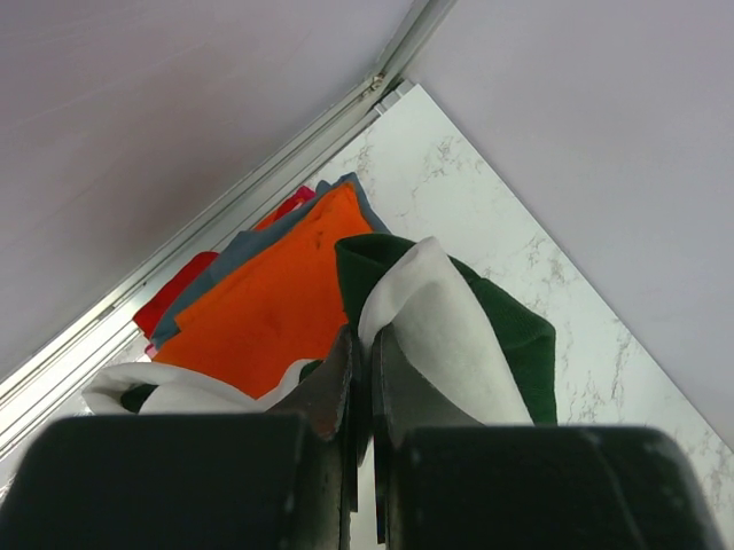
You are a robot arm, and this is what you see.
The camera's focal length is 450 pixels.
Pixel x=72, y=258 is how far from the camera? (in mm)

approx. 323 mm

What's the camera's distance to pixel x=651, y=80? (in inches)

approx. 15.7 in

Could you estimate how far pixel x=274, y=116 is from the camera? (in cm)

approx. 42.6 cm

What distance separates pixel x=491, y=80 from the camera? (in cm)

approx. 51.9 cm

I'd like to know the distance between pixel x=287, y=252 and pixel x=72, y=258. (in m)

approx. 0.154 m

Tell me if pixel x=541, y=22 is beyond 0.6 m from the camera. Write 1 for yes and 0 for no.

0

